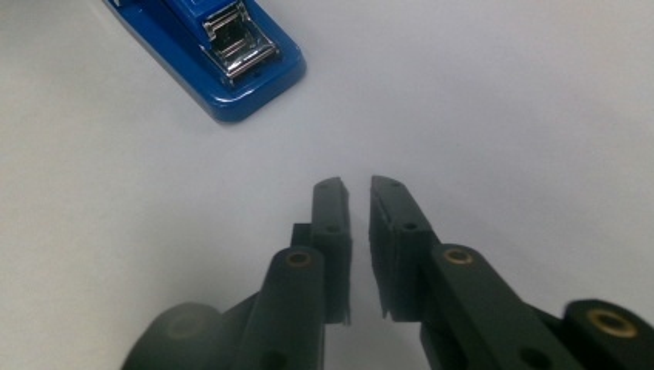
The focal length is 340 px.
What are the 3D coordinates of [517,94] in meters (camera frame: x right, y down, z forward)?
(0.084, -0.040, 0.147)

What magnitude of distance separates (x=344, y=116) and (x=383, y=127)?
1.7cm

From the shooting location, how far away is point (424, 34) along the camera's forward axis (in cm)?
16.1

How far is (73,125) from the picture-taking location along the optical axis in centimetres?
14.8

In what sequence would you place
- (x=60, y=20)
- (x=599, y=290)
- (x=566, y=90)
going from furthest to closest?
1. (x=60, y=20)
2. (x=566, y=90)
3. (x=599, y=290)

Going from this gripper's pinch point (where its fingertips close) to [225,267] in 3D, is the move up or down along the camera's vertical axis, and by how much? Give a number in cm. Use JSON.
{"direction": "down", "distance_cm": 2.4}

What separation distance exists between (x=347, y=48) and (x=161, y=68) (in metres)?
0.089

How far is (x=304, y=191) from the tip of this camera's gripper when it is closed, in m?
0.027

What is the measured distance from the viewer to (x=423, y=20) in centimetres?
16.5

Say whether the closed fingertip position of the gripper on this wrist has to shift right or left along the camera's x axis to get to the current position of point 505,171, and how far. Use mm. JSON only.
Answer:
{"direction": "right", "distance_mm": 63}

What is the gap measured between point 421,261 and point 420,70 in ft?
0.355

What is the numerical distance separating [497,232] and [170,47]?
158 mm

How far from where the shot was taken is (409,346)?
11.2 centimetres

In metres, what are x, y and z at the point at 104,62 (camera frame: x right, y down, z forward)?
(-0.108, -0.059, 0.161)

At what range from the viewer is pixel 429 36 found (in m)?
0.161

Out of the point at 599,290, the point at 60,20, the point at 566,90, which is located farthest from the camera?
the point at 60,20

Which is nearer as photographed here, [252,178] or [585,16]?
[252,178]

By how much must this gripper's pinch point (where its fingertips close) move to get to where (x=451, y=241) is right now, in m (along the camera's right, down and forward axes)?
(0.038, 0.015, 0.012)

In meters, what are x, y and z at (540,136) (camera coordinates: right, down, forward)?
(0.090, -0.020, 0.139)

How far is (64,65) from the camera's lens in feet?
0.528

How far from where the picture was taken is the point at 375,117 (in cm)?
14.5

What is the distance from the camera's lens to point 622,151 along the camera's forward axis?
5.34 inches

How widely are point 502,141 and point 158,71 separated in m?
0.158

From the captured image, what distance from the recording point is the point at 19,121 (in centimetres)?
15.0

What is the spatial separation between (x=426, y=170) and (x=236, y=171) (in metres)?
0.077

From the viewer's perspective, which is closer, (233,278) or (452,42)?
(233,278)

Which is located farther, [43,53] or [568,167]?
[43,53]
